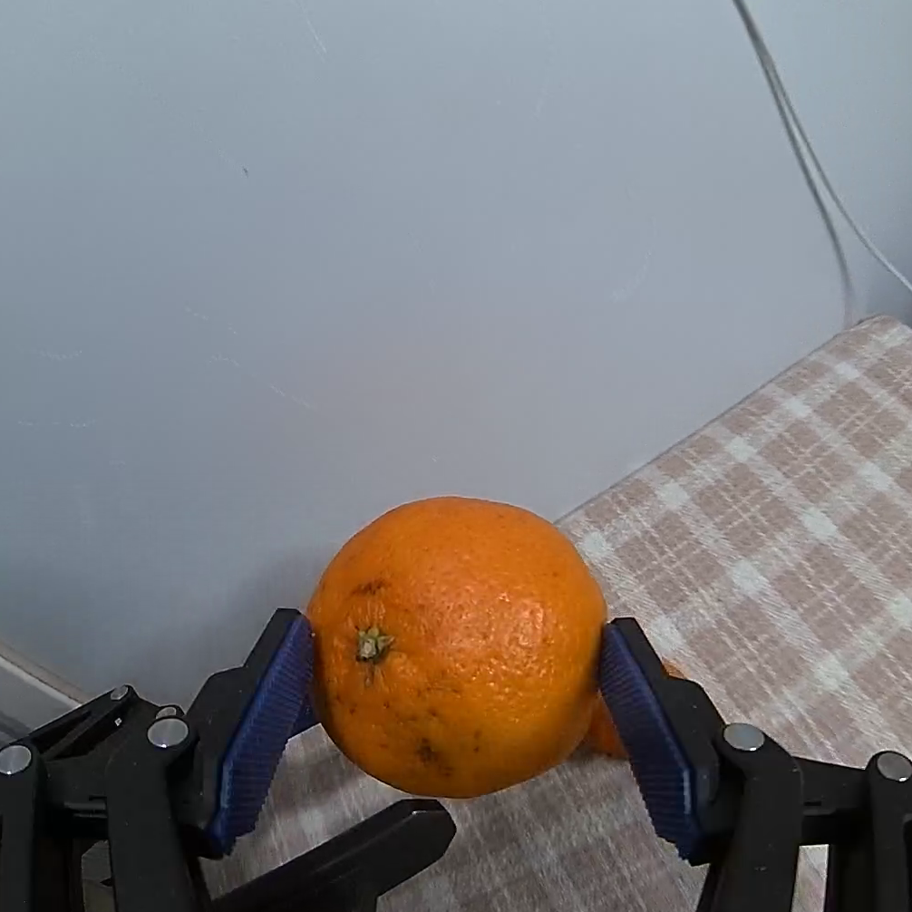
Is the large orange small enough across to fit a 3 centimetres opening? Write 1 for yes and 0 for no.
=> 0
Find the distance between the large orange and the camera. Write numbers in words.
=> Ten centimetres
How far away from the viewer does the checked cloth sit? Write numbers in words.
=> Fifteen centimetres
